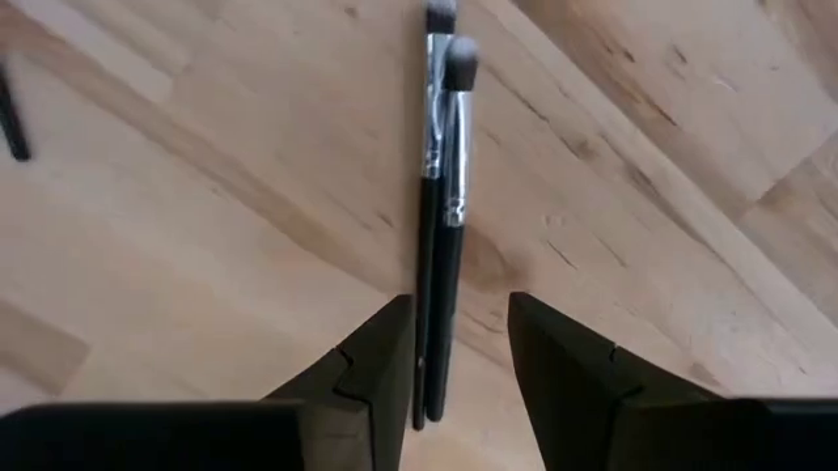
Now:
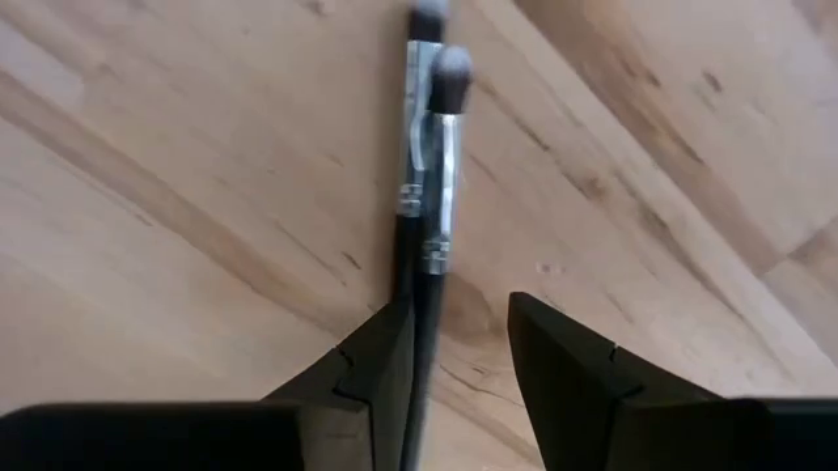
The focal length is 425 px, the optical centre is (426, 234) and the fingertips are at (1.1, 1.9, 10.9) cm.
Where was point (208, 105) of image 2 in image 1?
[268, 95]
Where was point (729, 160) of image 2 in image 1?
[700, 121]
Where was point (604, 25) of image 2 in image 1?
[585, 12]
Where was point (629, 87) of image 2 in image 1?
[608, 62]
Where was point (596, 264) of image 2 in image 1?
[591, 216]
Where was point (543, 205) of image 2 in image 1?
[543, 166]
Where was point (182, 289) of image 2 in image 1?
[247, 251]
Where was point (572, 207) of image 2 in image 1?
[568, 166]
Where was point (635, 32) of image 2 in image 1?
[611, 16]
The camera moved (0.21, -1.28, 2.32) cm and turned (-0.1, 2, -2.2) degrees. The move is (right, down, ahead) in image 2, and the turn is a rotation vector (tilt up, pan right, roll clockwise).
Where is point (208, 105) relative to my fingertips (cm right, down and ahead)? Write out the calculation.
Same point in image 1: (268, 95)
Lens distortion: small
Without the rotation = (268, 95) rotated by (0.1, -2, 2.2) degrees = (256, 86)
Disparity in x = 256 - 208 = 48 px
Pixels from centre = 256 - 426 = -170 px
Depth = (focal length × move right - pixels from centre × move ahead) / disparity = (425 × 0.21 - (-170) × 2.32) / 48 = (89.25 - (-394.4)) / 48 = 483.65 / 48 = 10.1 cm
Right of the camera = (x - centre x) × depth / focal length = (208 - 426) × 10.1 / 425 = -5.2 cm
Down from the camera = (y - centre y) × depth / focal length = (105 - 234) × 10.1 / 425 = -3.1 cm
Offset = (right, down, depth) - fingertips = (-5.2, -3.1, 10.1) - (1.1, 1.9, 10.9) = (-6.3, -5.0, -0.8) cm
Is that point where the fingertips would close? no
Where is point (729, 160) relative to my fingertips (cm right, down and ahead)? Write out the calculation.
Same point in image 1: (700, 121)
Lens distortion: small
Without the rotation = (700, 121) rotated by (0.1, -2, 2.2) degrees = (684, 133)
Disparity in x = 684 - 729 = -45 px
Pixels from centre = 684 - 426 = 258 px
Depth = (focal length × move right - pixels from centre × move ahead) / disparity = (425 × 0.21 - 258 × 2.32) / (-45) = (89.25 - 598.56) / (-45) = -509.31 / (-45) = 11.3 cm
Right of the camera = (x - centre x) × depth / focal length = (729 - 426) × 11.3 / 425 = 8.1 cm
Down from the camera = (y - centre y) × depth / focal length = (160 - 234) × 11.3 / 425 = -2.0 cm
Offset = (right, down, depth) - fingertips = (8.1, -2.0, 11.3) - (1.1, 1.9, 10.9) = (7.0, -3.9, 0.4) cm
Is that point where the fingertips would close? no
